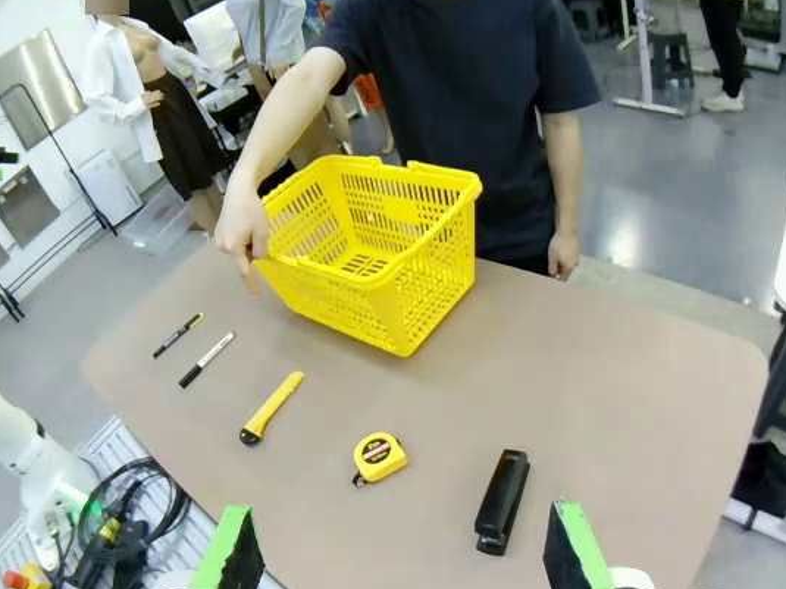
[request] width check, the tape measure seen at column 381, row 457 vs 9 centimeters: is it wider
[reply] no
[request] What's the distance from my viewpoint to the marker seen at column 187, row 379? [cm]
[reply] ~89.3 centimeters
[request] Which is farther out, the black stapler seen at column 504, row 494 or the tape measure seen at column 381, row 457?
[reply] the tape measure
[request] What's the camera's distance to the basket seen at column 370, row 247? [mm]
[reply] ~985 millimeters
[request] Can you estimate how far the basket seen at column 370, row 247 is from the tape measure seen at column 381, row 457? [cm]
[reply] ~45.9 centimeters
